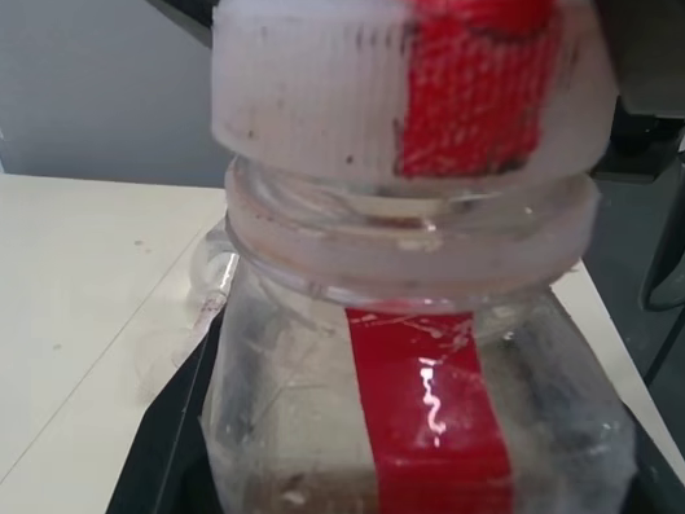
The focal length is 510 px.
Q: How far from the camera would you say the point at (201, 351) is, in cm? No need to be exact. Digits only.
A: 7
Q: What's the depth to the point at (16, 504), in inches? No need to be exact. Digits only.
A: 10
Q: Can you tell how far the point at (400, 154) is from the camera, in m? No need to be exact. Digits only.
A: 0.06
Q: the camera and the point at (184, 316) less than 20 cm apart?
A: no
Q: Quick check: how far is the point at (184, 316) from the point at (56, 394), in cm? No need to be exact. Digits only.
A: 11
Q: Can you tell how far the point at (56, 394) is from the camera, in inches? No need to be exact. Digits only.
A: 13
